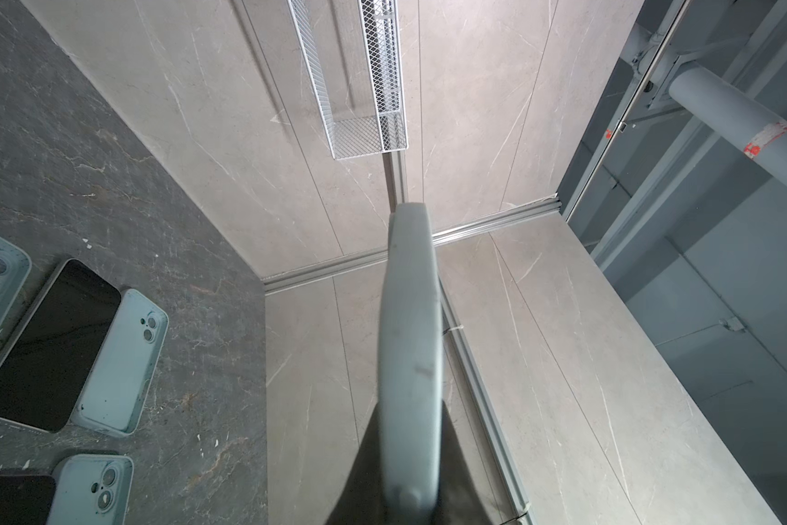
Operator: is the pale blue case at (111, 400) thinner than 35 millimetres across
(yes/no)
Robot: no
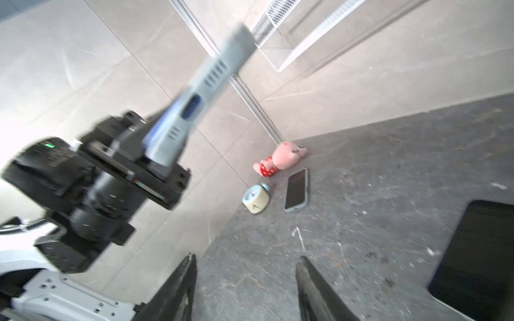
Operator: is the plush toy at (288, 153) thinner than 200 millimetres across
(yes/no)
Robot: yes
